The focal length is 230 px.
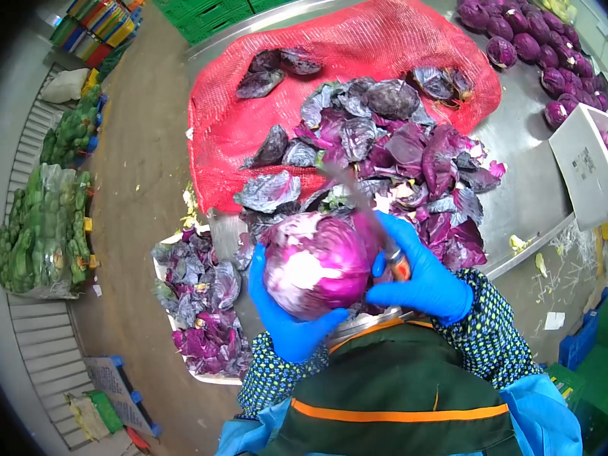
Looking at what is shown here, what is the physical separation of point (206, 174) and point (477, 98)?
641 millimetres

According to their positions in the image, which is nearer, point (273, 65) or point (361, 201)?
point (361, 201)

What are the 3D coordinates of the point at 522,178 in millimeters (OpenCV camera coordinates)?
(585, -134, 408)

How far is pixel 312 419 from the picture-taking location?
16.6cm

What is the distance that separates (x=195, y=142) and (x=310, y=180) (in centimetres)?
28.5

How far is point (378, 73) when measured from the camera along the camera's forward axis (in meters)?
0.441

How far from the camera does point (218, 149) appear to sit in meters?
0.557

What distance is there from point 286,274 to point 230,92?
506 millimetres

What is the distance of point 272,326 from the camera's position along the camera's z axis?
0.813 ft

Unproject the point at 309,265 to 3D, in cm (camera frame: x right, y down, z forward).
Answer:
(0.5, 3.3, 20.6)

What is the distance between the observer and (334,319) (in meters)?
0.216

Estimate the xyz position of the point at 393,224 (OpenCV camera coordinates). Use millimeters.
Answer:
(91, -3, 226)

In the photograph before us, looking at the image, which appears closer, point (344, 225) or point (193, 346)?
point (344, 225)

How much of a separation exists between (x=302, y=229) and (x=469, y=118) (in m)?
0.496

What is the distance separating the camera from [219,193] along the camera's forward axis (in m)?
0.484

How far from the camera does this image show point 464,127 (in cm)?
41.1

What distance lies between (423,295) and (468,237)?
31.5 cm

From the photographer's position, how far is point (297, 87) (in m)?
0.555

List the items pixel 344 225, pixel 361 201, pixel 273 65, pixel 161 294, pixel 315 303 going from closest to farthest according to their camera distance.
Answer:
pixel 315 303, pixel 344 225, pixel 361 201, pixel 273 65, pixel 161 294

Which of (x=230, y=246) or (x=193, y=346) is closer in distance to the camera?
(x=230, y=246)

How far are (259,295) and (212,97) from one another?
0.505 m

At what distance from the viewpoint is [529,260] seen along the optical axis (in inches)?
38.92

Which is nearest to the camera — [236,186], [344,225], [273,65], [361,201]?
[344,225]
